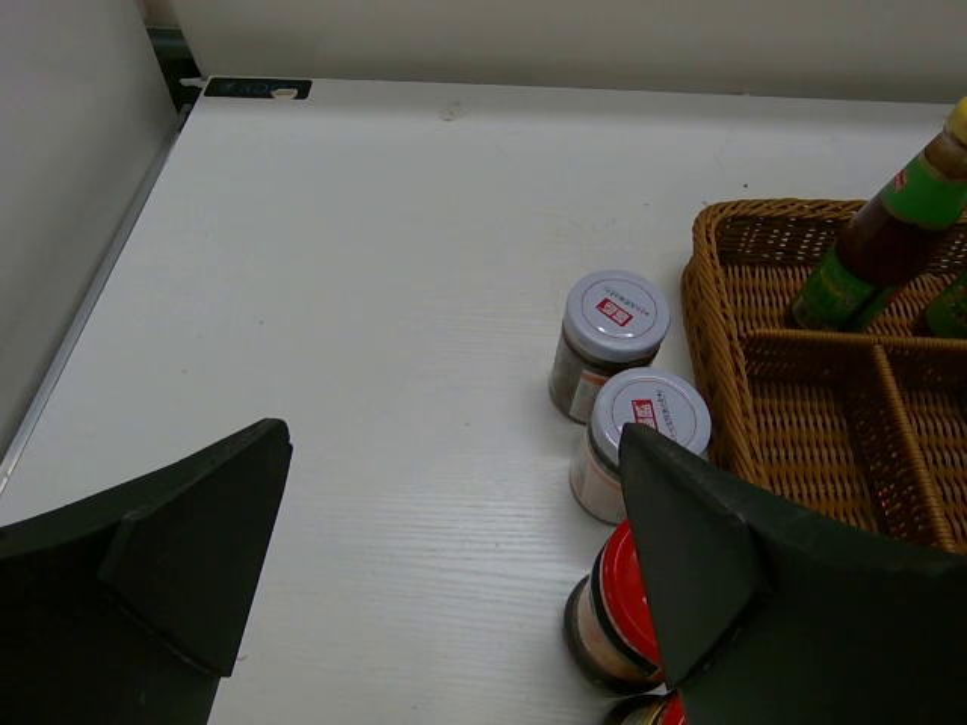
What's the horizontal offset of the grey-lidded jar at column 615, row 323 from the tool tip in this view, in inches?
3.4 inches to the right

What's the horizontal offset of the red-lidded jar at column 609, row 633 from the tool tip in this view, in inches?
2.4 inches to the right

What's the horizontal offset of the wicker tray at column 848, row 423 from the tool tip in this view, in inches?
10.4 inches to the right

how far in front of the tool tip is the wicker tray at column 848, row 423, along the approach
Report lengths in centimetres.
About 14.8 centimetres

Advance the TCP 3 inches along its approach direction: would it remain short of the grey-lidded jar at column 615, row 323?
Yes

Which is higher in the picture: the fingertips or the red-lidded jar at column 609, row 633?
The fingertips

